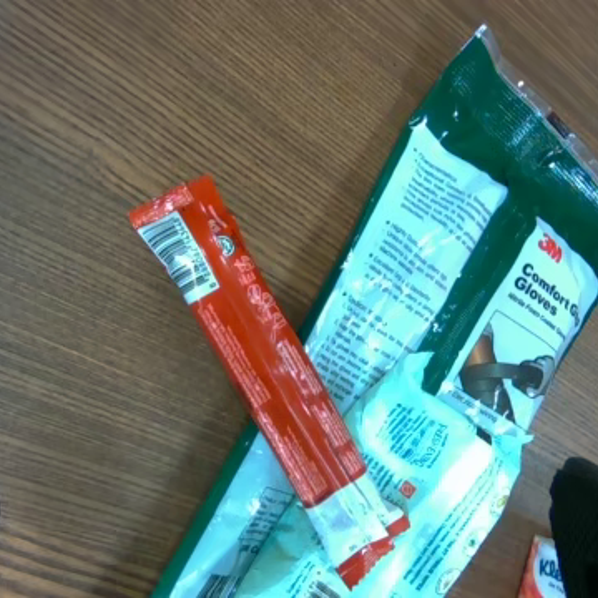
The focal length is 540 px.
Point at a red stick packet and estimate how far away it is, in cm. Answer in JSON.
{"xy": [185, 225], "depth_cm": 19.2}
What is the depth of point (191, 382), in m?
0.20
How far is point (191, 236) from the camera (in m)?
0.19
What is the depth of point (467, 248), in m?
0.23
